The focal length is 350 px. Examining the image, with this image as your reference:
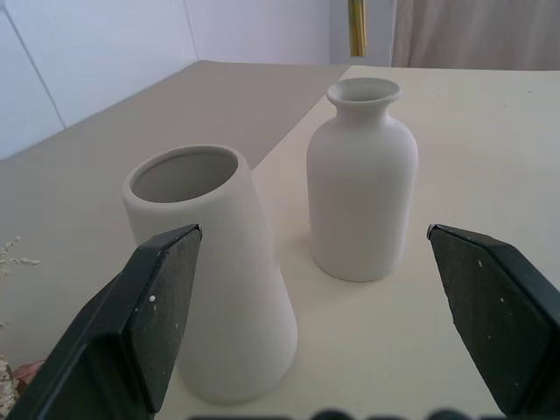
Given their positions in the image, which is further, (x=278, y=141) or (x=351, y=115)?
(x=278, y=141)

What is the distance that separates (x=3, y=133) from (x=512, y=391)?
64.0cm

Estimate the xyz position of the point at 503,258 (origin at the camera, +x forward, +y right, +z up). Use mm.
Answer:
(72, 47, -10)

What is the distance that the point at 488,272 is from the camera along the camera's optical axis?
7.4cm

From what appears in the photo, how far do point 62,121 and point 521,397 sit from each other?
67.7 cm

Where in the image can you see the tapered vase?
(211, 262)

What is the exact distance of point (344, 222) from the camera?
9.32 inches

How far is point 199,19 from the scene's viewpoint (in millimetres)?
823

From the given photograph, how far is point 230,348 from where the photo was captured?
0.589ft

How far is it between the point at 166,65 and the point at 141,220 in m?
0.731

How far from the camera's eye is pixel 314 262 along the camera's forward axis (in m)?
0.288

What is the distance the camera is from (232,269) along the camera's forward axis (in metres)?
0.157

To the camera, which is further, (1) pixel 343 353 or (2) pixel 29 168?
(2) pixel 29 168

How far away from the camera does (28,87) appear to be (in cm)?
51.4

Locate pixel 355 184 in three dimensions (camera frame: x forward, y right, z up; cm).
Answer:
(21.8, 4.8, 1.8)

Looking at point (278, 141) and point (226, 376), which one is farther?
point (278, 141)

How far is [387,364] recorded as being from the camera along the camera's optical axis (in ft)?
0.699

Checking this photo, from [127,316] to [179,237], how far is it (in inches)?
1.19
